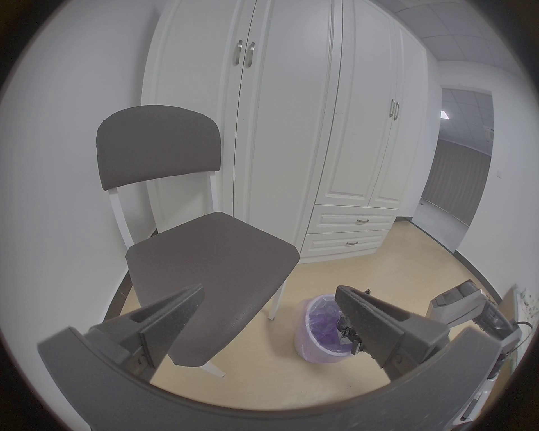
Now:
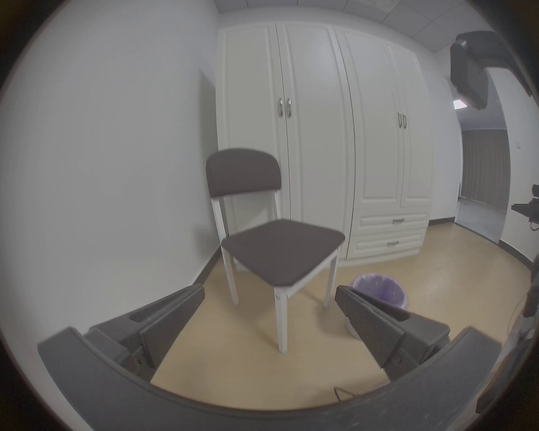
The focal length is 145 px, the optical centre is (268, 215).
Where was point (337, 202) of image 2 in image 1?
[296, 193]
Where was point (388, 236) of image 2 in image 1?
[347, 236]
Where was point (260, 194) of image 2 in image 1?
[192, 174]
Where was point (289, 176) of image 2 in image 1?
[234, 152]
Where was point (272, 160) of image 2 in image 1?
[210, 128]
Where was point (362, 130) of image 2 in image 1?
[345, 107]
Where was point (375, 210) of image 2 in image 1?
[339, 207]
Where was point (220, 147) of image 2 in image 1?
[143, 105]
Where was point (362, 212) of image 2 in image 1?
[324, 208]
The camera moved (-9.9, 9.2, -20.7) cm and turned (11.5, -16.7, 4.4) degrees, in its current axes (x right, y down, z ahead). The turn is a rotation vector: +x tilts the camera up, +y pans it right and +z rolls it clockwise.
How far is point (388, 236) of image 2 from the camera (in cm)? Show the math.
Match in image 1: (347, 236)
Lens distortion: too large to triangulate
Depth by eye ≈ 86.9 cm
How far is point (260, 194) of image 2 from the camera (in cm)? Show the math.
Match in image 1: (192, 174)
Lens distortion: too large to triangulate
Depth by eye ≈ 83.2 cm
